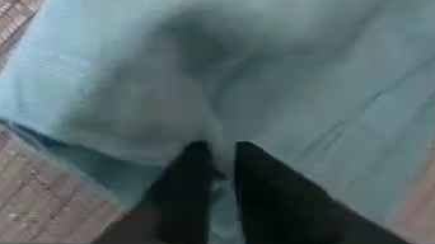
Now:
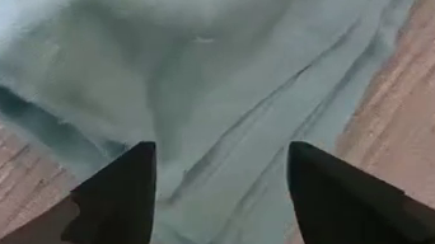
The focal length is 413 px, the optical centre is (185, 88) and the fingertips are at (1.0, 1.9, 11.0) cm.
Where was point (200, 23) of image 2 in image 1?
[288, 35]
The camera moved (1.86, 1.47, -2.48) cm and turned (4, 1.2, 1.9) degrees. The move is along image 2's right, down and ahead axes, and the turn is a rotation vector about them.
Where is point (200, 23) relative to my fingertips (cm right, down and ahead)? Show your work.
Same point in image 1: (288, 35)
Lens distortion: small
With the camera's turn undone = (288, 35) rotated by (-4, -1.2, -1.9) degrees = (277, 61)
Disparity in x = 277 - 200 = 77 px
Pixels from centre = 277 - 185 = 92 px
Depth = (focal length · move right - pixels from centre · move ahead) / disparity = (413 · 1.86 - 92 · (-2.48)) / 77 = (768.18 - (-228.16)) / 77 = 996.34 / 77 = 12.9 cm
Right of the camera = (x - centre x) · depth / focal length = (200 - 185) · 12.9 / 413 = 0.5 cm
Down from the camera = (y - centre y) · depth / focal length = (23 - 88) · 12.9 / 413 = -2.0 cm
Offset = (right, down, depth) - fingertips = (0.5, -2.0, 12.9) - (1.0, 1.9, 11.0) = (-0.5, -3.9, 1.9) cm
Would closing now pinch that exact spot? no
